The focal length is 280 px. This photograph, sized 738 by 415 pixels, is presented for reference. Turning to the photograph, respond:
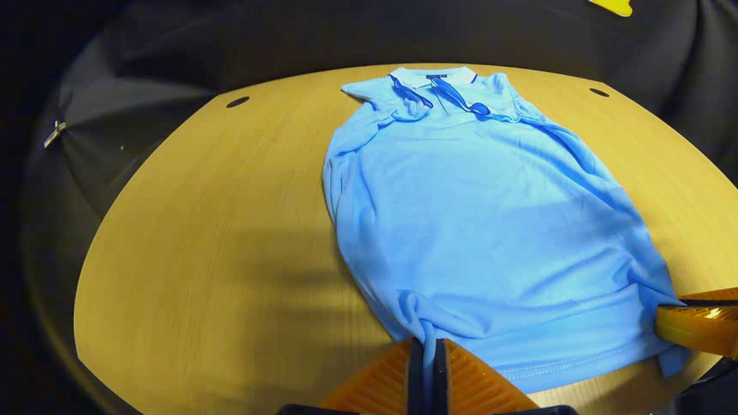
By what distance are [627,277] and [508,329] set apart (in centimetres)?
11.3

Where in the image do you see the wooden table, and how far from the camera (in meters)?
[210, 252], 0.215 meters

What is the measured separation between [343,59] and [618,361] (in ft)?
2.336

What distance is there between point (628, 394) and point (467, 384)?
0.132m

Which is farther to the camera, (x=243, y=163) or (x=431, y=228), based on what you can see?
(x=243, y=163)

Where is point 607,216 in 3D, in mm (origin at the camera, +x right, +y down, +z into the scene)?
(203, 5, 171)

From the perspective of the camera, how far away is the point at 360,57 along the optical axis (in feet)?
1.784

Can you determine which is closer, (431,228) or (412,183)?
(431,228)

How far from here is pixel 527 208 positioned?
19.8 cm

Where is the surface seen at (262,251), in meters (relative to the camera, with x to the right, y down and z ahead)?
(-0.088, 0.038, 0.208)

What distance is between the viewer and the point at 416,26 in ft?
1.528

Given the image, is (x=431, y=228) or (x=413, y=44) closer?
(x=431, y=228)

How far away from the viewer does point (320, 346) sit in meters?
0.145

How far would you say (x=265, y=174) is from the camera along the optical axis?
0.285m

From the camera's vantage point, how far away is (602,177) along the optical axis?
0.666ft

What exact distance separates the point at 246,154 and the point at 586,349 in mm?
408

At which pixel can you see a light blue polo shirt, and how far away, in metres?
[475,227], 0.194 metres

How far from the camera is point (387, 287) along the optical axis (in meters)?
0.159

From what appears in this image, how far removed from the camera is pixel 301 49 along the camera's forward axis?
513mm
